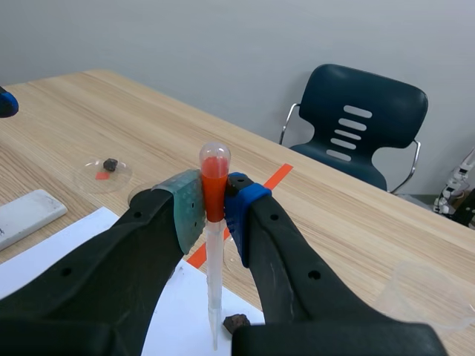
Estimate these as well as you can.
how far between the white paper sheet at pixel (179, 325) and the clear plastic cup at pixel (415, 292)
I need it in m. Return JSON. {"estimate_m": 0.270}
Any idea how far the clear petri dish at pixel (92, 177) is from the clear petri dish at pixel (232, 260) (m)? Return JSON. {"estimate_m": 0.278}
